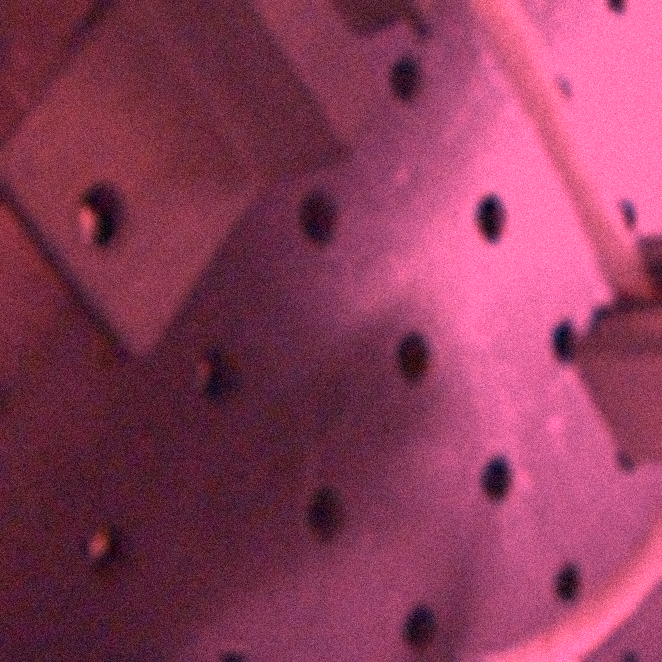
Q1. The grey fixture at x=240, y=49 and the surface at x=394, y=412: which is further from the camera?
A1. the surface at x=394, y=412

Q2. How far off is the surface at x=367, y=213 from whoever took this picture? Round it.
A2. approximately 6 inches

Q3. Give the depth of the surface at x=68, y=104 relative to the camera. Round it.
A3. approximately 5 inches

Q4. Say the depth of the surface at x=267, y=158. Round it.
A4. approximately 5 inches

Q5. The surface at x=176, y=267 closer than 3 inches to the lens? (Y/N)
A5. N

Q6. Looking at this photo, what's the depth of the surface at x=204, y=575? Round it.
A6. approximately 5 inches

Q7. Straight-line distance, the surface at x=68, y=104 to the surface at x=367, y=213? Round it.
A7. approximately 2 inches

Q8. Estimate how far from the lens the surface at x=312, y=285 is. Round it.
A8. approximately 6 inches

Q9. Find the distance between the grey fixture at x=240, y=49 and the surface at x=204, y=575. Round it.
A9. approximately 2 inches

